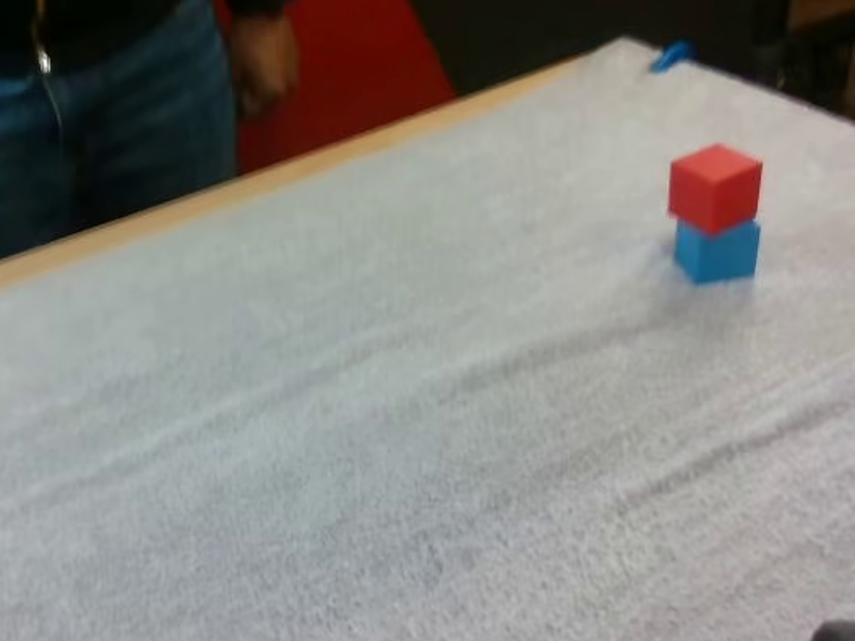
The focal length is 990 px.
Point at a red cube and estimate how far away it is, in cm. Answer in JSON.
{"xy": [716, 184], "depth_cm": 60.5}
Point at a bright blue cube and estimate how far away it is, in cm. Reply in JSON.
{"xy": [727, 257], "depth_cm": 63.6}
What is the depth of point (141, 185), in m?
0.884
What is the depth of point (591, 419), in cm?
56.5
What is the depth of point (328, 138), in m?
1.177
